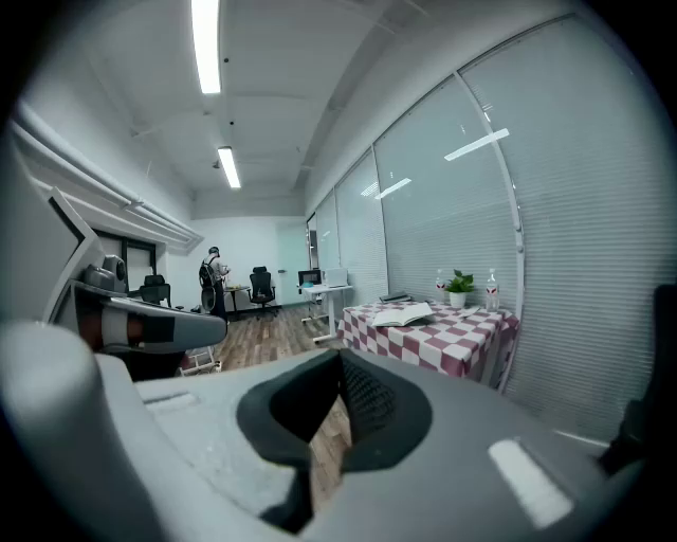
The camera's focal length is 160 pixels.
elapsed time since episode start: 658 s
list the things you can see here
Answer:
An open book, a potted plant, two bottles, a checkered tablecloth, office chairs, desks, a person and parts of a robot or gripper.
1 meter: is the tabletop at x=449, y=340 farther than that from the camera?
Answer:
Nope
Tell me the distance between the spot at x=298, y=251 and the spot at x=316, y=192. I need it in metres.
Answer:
1.65 meters
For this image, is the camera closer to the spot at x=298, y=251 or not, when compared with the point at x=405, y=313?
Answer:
Nope
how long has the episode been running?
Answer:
658 s
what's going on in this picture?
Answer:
A wide-angle gripper camera view of an office-like room, with a covered table by a glass partition and a person standing near the far end.
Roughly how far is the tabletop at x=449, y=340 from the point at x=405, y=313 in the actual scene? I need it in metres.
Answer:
0.28 meters
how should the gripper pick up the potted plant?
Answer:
Grip the pot gently, keep it upright, avoid the leaves.
